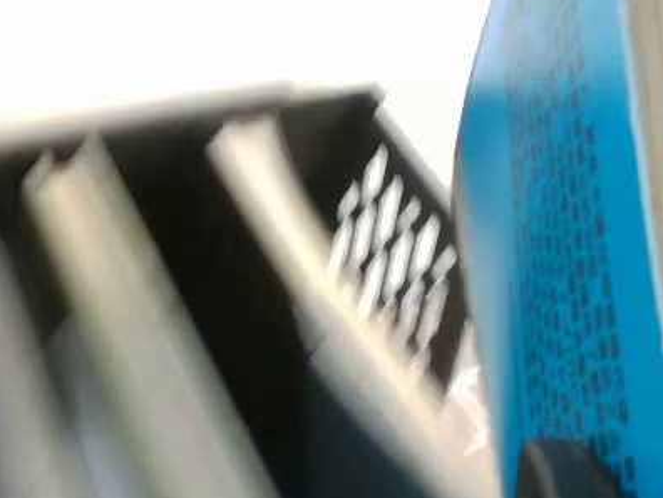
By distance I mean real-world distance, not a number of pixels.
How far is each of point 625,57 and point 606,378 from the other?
1.46 inches

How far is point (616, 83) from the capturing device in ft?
0.377

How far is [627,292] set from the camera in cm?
11.3

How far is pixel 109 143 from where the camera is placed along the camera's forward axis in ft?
1.271

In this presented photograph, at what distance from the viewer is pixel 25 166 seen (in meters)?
0.370

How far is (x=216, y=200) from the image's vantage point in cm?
40.8

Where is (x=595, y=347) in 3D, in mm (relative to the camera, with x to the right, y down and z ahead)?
(32, 12, 125)

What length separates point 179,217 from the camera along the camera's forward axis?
425mm

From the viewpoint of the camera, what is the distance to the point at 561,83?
0.136 m

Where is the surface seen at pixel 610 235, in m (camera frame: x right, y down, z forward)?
(0.032, -0.002, 0.119)

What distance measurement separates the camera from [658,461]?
0.104 metres

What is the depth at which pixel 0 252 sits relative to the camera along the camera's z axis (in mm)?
366

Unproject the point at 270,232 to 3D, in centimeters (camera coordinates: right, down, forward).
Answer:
(-2.3, -0.6, 38.7)
